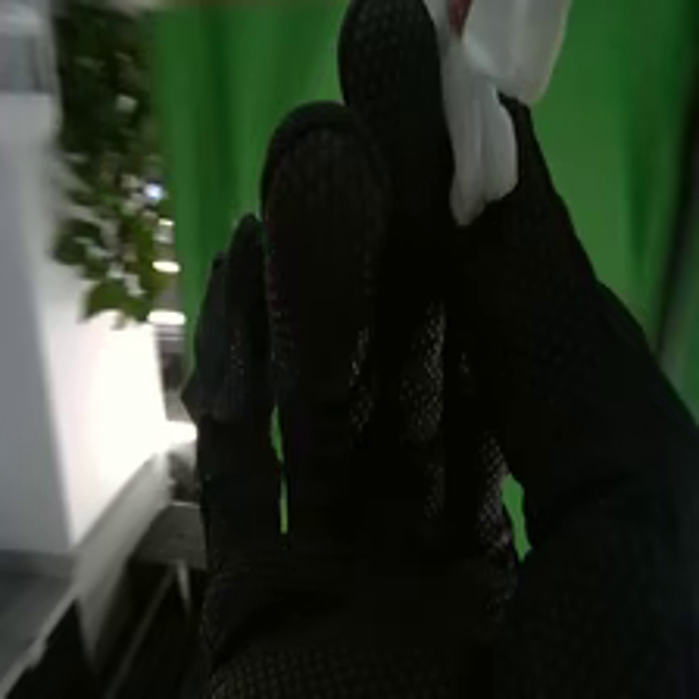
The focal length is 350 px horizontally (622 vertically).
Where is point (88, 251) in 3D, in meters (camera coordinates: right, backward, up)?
(-1.836, -2.430, 0.375)

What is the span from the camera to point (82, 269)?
7.982 ft

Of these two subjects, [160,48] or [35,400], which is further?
[35,400]

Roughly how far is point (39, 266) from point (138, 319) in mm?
590

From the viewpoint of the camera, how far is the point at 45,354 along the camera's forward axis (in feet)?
7.660

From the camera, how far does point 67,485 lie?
8.438 ft

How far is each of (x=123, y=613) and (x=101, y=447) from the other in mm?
980

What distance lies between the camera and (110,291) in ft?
8.349

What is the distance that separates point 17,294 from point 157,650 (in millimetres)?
1670

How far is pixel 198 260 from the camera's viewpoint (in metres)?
1.251

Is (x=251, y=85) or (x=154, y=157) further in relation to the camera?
(x=154, y=157)

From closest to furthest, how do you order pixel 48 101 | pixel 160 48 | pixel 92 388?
pixel 160 48, pixel 48 101, pixel 92 388

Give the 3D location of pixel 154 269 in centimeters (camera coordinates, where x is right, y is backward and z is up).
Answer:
(-147.8, -261.1, 32.3)

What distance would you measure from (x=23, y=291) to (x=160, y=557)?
5.452ft

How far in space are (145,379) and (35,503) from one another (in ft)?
3.115

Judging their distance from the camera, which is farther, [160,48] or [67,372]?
[67,372]

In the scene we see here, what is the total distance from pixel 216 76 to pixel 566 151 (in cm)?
111.0

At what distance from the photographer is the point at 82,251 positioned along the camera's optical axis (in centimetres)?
241.1

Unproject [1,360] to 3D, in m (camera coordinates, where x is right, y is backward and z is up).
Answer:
(-2.339, -2.332, -0.050)

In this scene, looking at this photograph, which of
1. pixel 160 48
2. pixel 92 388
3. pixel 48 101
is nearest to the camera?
pixel 160 48

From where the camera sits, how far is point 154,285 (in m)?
2.628

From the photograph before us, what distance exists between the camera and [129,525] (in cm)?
322.7

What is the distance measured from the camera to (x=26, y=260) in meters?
2.202
